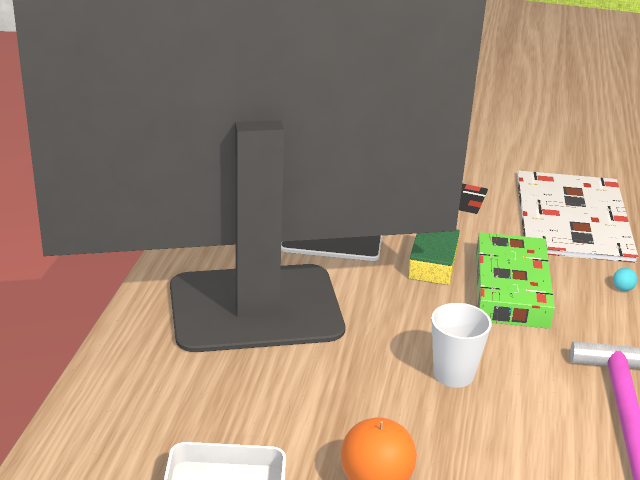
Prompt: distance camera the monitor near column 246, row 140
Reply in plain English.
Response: The distance between the lens and the monitor near column 246, row 140 is 1.22 metres.

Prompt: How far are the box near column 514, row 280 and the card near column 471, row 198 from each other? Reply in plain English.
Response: distance from the box near column 514, row 280 to the card near column 471, row 198 is roughly 0.28 metres

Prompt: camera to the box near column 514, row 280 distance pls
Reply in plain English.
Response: In camera coordinates, the box near column 514, row 280 has a depth of 1.42 metres.

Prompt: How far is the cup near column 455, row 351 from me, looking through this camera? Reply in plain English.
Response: The z-distance from the camera to the cup near column 455, row 351 is 1.24 metres.

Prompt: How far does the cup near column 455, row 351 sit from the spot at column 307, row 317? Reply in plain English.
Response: Going straight from the spot at column 307, row 317 to the cup near column 455, row 351 covers 0.22 metres.

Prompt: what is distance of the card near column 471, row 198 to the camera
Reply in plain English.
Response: The camera is separated from the card near column 471, row 198 by 1.67 metres.

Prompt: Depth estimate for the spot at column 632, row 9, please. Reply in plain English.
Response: The distance from the camera to the spot at column 632, row 9 is 2.44 metres.

